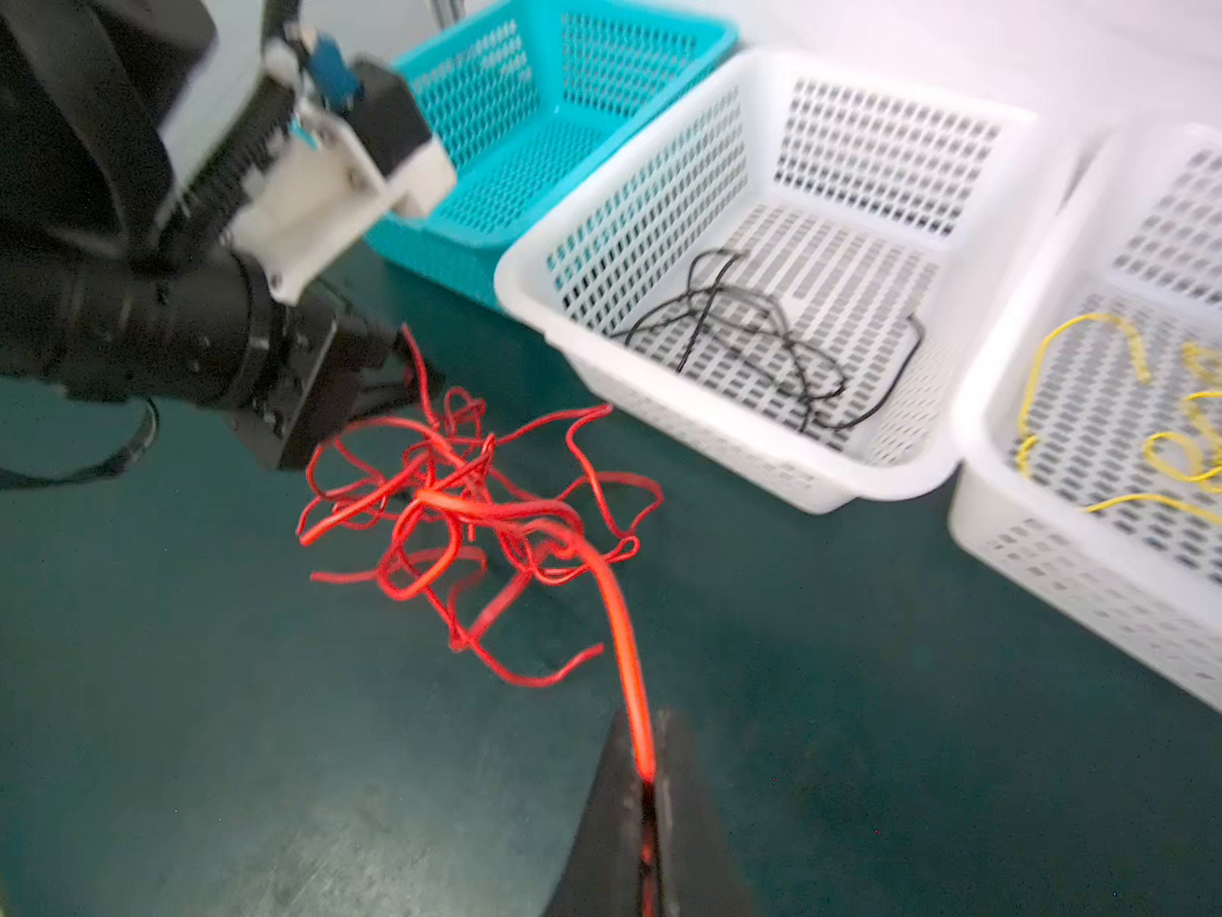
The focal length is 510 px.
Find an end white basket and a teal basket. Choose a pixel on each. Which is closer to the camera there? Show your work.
End white basket: pixel (1200, 240), depth ≈ 36.7 cm
Teal basket: pixel (543, 81), depth ≈ 58.8 cm
Compare the depths: 36.7 < 58.8
Answer: end white basket
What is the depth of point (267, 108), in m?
0.164
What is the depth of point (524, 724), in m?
0.269
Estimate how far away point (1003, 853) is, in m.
0.231
